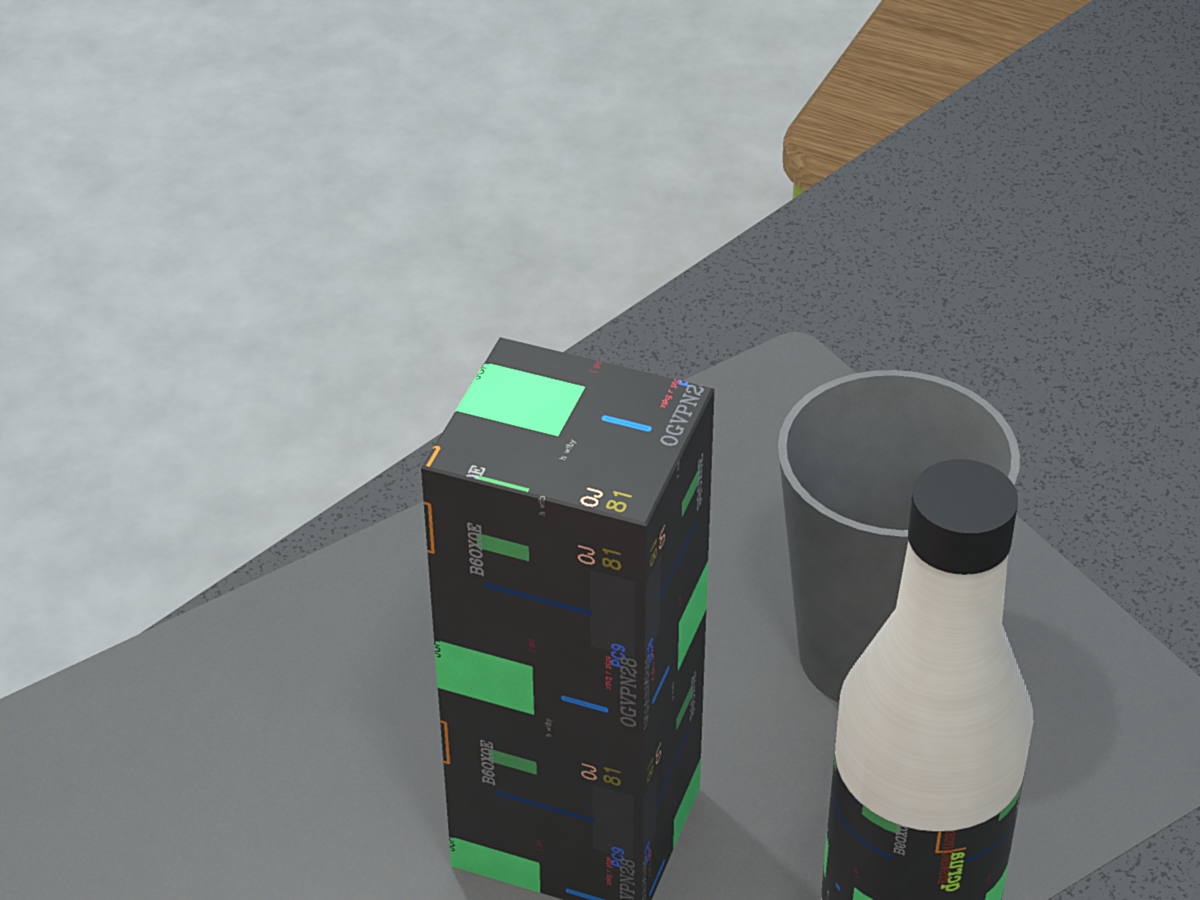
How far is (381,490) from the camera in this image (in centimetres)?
103.9

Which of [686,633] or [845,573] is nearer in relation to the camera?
[686,633]

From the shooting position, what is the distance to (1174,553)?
1.011 metres

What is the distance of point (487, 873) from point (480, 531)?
0.177 m

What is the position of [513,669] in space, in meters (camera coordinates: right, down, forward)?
(-0.028, 0.072, 0.808)

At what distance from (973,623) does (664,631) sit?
0.117 meters

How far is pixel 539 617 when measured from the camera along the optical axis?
0.786 metres

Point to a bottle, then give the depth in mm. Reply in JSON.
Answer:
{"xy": [935, 711], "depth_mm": 739}

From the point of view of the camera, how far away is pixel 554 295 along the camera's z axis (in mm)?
2341

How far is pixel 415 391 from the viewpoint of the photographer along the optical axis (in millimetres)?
2245

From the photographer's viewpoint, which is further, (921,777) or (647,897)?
(647,897)

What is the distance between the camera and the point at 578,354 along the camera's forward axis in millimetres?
1101

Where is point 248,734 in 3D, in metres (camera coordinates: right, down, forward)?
(-0.134, 0.108, 0.943)

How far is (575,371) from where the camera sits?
2.589 feet

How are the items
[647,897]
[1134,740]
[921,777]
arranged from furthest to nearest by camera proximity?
1. [1134,740]
2. [647,897]
3. [921,777]

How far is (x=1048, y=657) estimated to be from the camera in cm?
96.9

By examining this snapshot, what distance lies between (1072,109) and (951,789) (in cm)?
56.7

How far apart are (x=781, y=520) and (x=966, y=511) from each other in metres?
0.324
